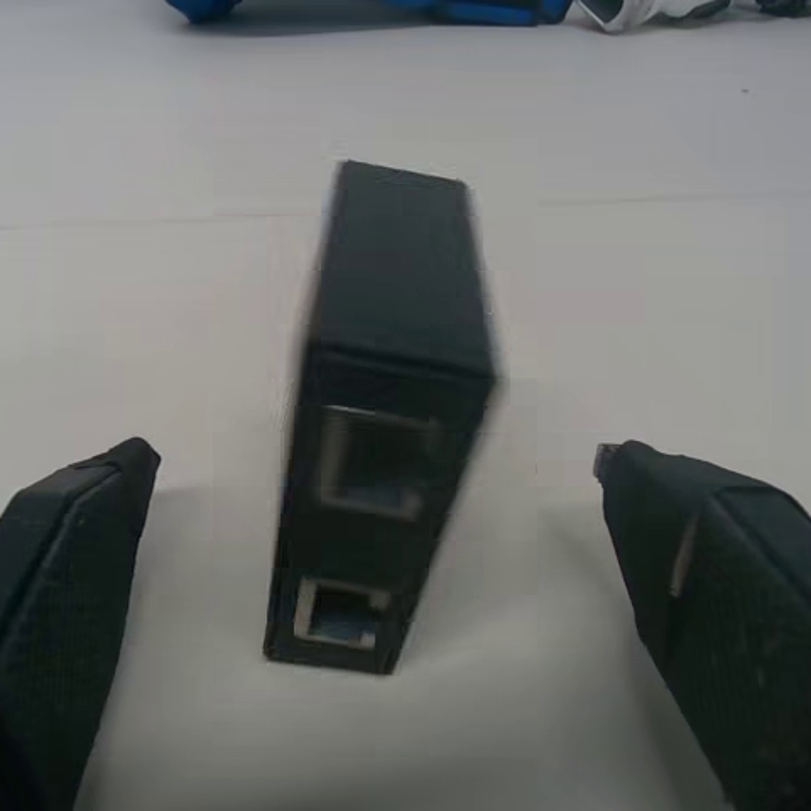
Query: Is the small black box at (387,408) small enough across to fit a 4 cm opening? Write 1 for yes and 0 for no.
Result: 1
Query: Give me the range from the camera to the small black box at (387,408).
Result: 7.1 cm
